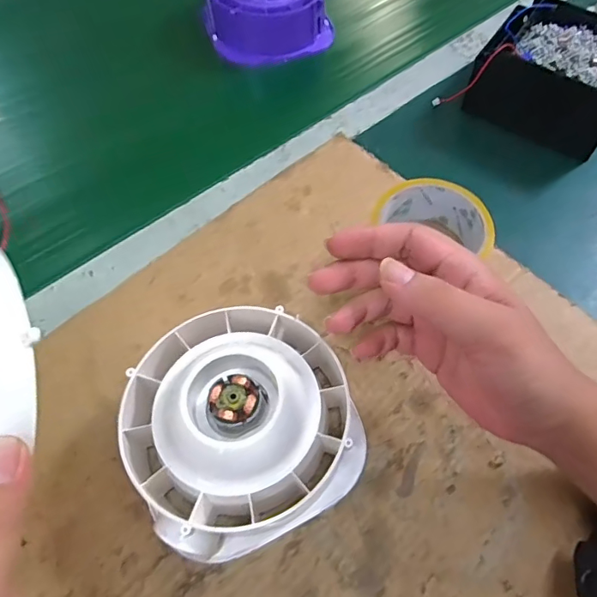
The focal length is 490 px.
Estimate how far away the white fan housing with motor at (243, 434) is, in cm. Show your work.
Opposite edges: (127, 475), (343, 367)
True size: about 14.5 cm
Size in the image = sqrt((343 - 127)^2 + (475 - 367)^2) = 241 px
Distance from the camera = focal length * true size / size in the image = 490 * 14.5 / 241 = 29.5 cm
